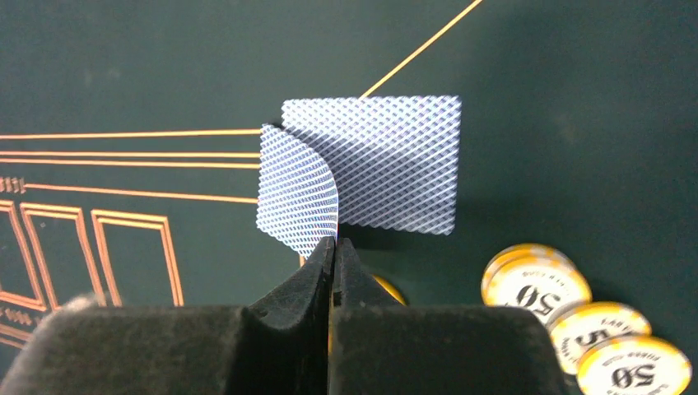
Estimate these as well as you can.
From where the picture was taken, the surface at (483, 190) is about 15.8 cm away.
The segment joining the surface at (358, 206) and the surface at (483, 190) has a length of 6.0 cm.
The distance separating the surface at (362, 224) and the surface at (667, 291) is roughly 13.0 cm.
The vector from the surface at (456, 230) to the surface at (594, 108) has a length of 7.3 cm.
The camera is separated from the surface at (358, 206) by 18.2 cm.
